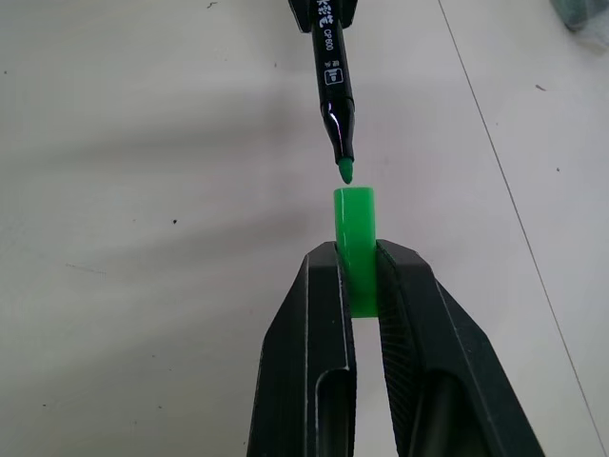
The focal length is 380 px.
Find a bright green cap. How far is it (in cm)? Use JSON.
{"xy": [354, 243], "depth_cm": 9.4}
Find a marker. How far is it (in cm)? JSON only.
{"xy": [330, 77], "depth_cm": 13.8}
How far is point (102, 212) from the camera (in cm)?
15.3
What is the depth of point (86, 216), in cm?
15.0
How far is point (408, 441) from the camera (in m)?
0.067
